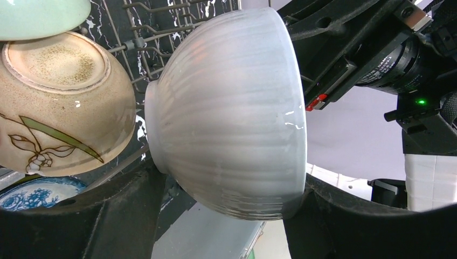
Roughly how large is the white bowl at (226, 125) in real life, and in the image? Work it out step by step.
Physical span ≈ 8.7 cm
Edge pixels: (216, 17), (234, 216)
Span in the image = √((234 − 216)² + (216 − 17)²) = 200 px
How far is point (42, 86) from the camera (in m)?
0.137
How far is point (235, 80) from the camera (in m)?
0.083
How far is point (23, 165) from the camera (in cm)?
15.4
